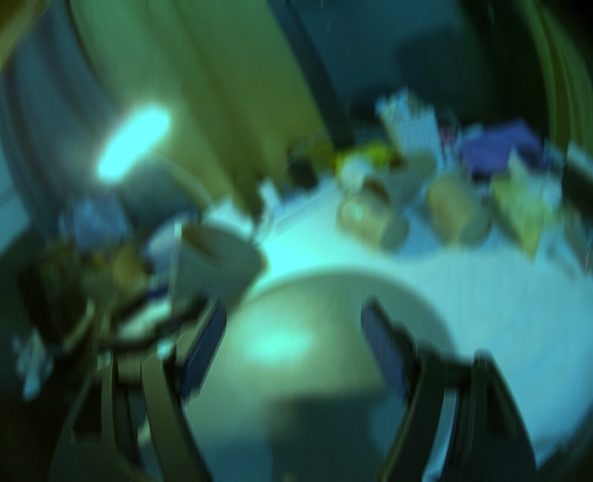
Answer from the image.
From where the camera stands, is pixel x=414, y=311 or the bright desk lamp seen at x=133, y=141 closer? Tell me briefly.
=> Closer: pixel x=414, y=311
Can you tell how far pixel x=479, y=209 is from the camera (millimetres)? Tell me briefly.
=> Roughly 189 mm.
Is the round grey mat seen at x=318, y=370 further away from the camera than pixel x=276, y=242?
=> no
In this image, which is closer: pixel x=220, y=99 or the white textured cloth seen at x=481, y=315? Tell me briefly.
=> Closer: the white textured cloth seen at x=481, y=315
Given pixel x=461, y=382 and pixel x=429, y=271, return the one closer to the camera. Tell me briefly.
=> Pixel x=461, y=382 is nearer the lens.
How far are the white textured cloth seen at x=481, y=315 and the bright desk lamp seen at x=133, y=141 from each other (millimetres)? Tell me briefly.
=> That's roughly 511 mm.
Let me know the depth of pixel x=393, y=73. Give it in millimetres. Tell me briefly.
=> It's roughly 499 mm from the lens.
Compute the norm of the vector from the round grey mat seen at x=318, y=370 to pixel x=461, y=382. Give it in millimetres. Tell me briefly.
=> roughly 164 mm
